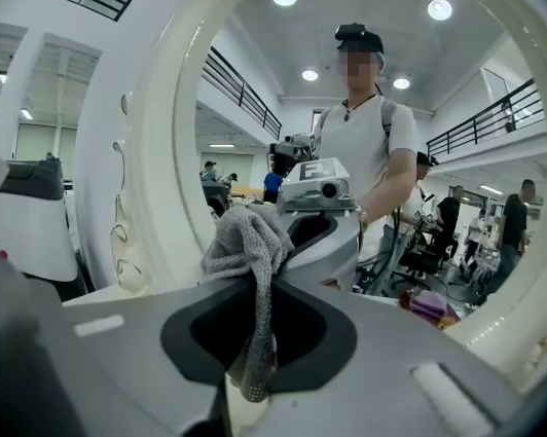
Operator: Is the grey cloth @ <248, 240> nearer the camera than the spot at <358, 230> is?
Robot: yes
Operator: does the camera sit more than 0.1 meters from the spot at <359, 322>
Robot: no
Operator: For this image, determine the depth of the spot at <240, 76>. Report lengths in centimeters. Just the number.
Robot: 284.2
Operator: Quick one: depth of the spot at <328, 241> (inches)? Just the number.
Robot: 4.9
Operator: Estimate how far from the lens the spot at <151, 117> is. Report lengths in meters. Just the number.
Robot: 0.112
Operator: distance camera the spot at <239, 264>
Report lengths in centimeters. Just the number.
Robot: 10.6
